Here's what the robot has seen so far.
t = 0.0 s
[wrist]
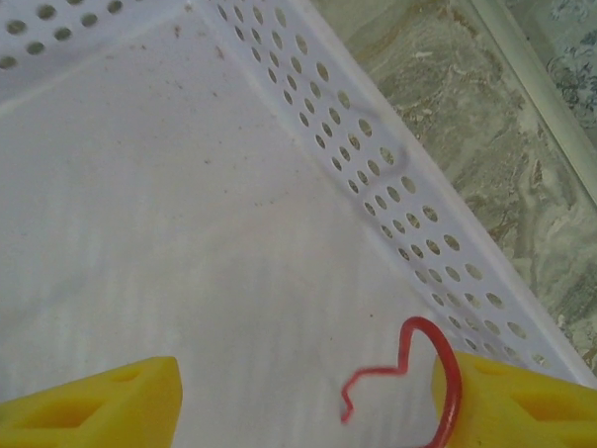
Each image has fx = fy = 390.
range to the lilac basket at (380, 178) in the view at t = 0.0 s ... 7 inches.
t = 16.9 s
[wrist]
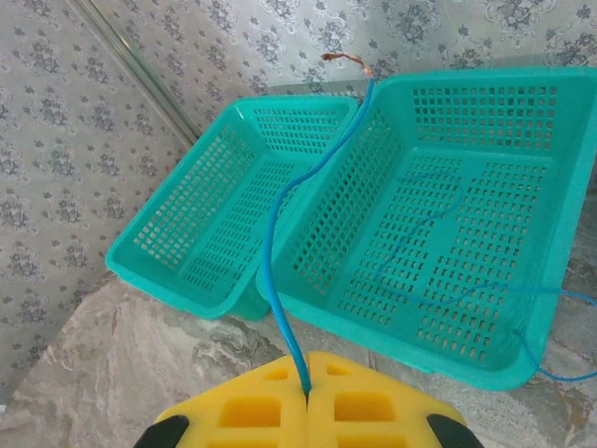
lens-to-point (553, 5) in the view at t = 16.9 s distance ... 15 inches.
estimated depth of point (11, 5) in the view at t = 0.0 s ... 7 inches.
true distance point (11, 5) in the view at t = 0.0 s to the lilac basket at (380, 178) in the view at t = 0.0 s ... 7 inches.
